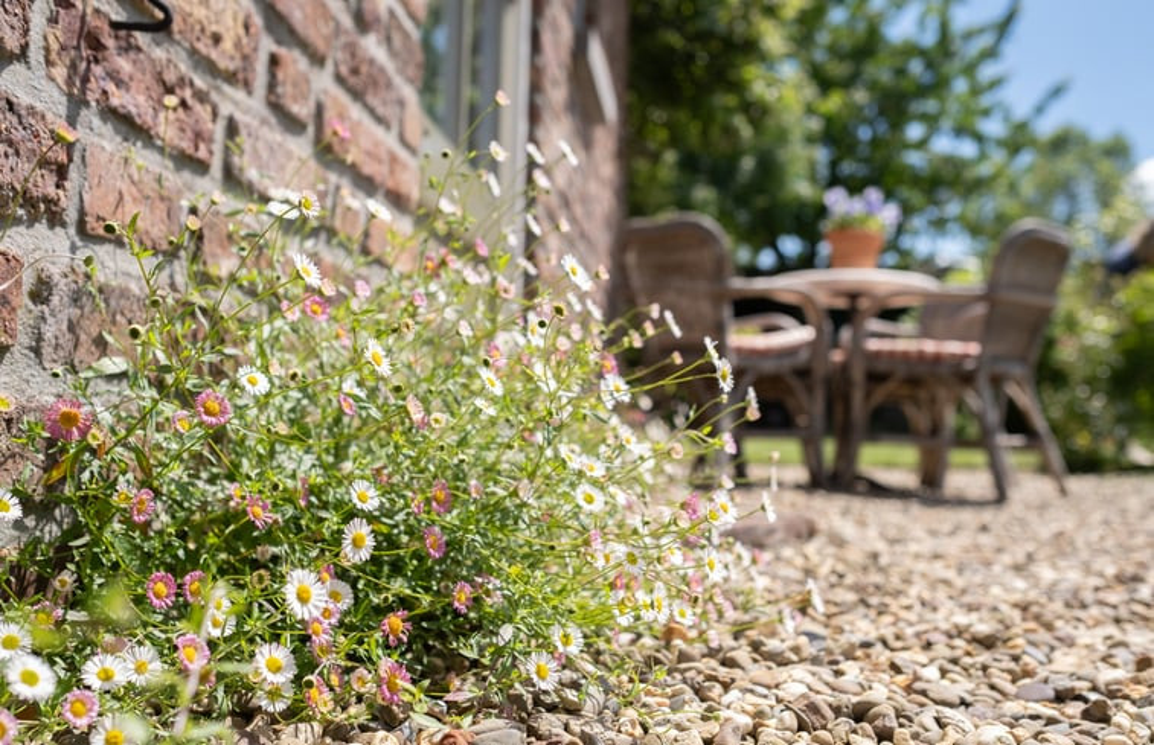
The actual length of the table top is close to two feet.
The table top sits sixteen feet from the camera.
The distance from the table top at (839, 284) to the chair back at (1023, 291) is two feet.
